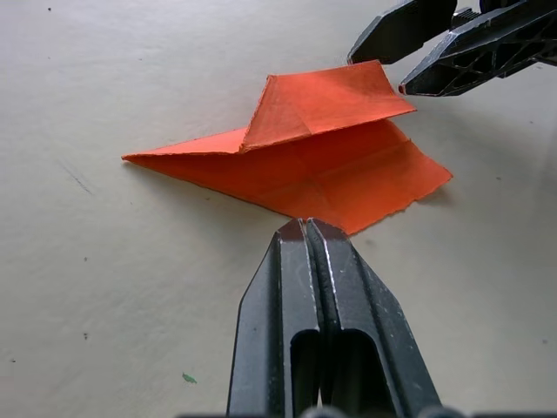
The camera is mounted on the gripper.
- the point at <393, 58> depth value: 0.213 m.
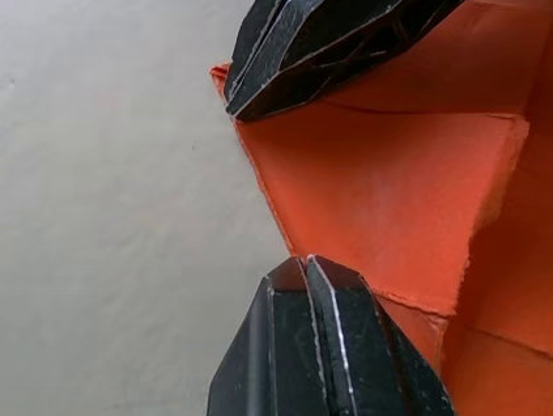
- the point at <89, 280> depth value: 0.107 m.
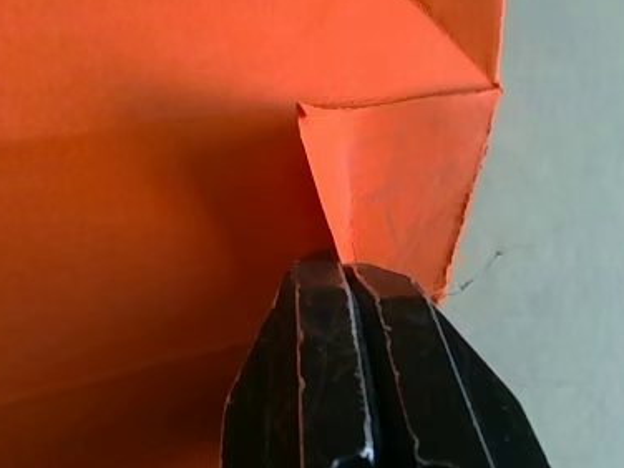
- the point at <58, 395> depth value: 0.087 m.
